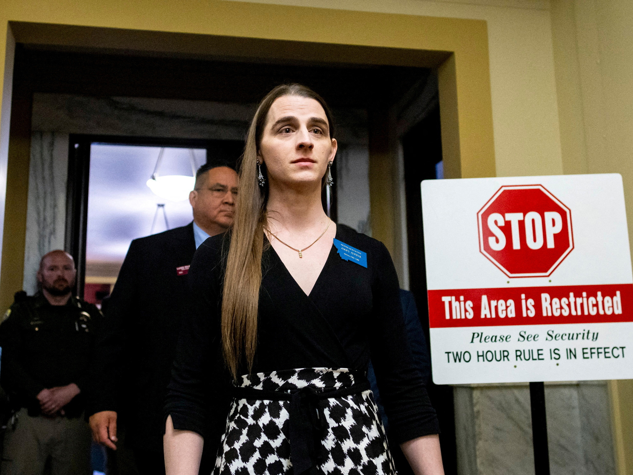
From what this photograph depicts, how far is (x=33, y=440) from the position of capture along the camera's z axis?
3.58 m

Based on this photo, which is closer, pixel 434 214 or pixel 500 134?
pixel 434 214

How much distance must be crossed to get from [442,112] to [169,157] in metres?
3.45

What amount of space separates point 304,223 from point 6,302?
356 cm

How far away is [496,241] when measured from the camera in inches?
78.4

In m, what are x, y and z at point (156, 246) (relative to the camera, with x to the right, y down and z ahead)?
(-0.65, 0.04, 2.49)

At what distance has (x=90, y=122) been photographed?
14.7 feet

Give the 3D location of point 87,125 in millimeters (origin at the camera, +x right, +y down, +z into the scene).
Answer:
(-1681, -819, 4465)

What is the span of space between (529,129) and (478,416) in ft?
4.72

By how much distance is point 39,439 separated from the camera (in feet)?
11.8

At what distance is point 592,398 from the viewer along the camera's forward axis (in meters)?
2.75

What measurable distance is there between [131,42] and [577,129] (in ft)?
7.27

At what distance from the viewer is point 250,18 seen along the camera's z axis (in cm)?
299

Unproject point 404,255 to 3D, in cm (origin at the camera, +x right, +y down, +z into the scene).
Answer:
(65, 13, 451)

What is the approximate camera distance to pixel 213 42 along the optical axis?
9.92ft

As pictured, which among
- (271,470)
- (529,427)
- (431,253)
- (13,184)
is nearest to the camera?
(271,470)

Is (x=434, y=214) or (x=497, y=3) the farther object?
(x=497, y=3)

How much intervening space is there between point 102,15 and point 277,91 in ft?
6.03

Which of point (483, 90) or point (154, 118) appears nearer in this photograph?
point (483, 90)

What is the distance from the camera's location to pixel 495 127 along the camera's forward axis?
3082 mm

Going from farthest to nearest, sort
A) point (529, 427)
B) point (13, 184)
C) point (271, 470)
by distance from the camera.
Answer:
point (13, 184), point (529, 427), point (271, 470)

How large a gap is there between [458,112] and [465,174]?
325 mm

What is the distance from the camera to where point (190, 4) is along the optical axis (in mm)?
2935
